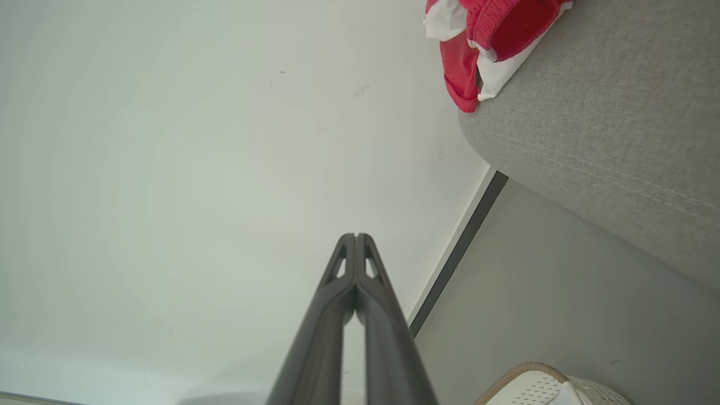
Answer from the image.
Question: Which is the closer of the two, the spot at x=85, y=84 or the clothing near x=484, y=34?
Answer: The clothing near x=484, y=34.

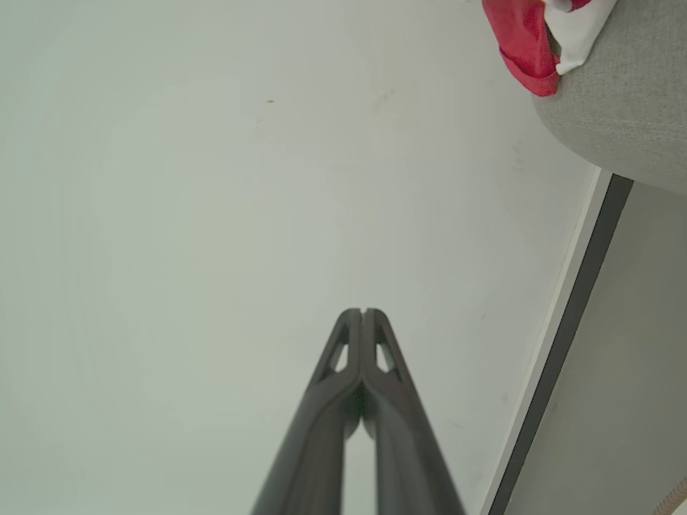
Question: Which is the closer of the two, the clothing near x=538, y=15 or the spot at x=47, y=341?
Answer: The clothing near x=538, y=15.

